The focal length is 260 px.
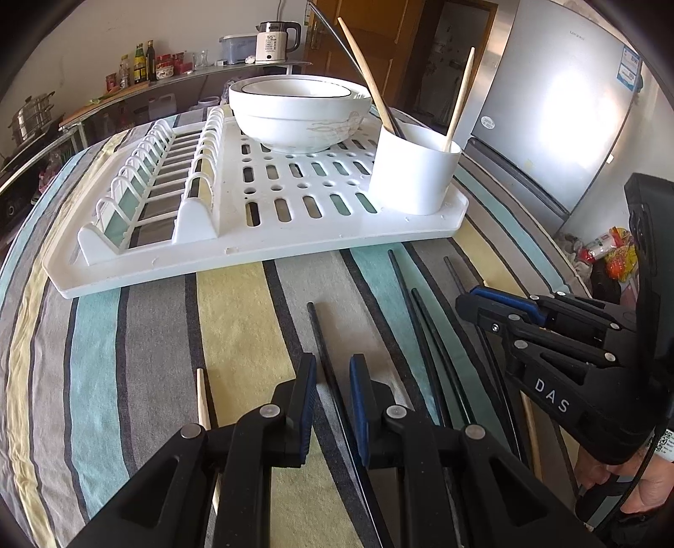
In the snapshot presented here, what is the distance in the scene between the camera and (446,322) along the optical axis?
15.7 centimetres

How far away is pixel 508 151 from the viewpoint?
66.4 centimetres

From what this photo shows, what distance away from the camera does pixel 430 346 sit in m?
0.14

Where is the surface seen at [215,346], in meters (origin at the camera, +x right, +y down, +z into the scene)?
(-0.063, 0.027, 0.125)

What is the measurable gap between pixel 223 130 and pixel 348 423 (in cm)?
35.9

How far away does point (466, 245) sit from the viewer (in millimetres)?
209

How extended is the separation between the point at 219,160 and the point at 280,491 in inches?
10.36

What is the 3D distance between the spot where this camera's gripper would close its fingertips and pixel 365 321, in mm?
32

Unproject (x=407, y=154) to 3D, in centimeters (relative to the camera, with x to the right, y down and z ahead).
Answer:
(5.3, -10.1, 16.1)

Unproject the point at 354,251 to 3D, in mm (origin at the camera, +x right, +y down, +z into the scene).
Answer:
(14, -31, 179)

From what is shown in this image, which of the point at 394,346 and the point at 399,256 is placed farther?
the point at 399,256

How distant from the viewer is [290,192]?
20.1 centimetres

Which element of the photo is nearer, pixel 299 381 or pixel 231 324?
pixel 299 381

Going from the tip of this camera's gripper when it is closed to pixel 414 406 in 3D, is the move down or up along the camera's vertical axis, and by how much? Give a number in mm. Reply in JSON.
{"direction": "down", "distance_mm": 24}

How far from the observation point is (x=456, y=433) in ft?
0.23

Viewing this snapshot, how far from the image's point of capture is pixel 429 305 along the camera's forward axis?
162 millimetres

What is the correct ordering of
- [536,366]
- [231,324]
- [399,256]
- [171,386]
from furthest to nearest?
[399,256]
[231,324]
[171,386]
[536,366]

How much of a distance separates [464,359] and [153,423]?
0.18m

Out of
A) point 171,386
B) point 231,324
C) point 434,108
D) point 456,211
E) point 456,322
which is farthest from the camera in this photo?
point 434,108

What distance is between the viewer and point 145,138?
209mm

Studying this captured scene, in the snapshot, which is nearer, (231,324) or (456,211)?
(231,324)

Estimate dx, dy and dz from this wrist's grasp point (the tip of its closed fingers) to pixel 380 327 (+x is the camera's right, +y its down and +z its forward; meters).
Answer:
(0.027, -0.016, 0.016)

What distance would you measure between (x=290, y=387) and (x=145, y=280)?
11.5 cm

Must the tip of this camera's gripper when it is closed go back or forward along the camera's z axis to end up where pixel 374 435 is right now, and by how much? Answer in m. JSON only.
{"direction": "back", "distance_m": 0.059}

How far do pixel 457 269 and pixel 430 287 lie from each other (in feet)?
0.12

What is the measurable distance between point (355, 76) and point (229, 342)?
5.665ft

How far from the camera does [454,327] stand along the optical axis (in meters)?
0.16
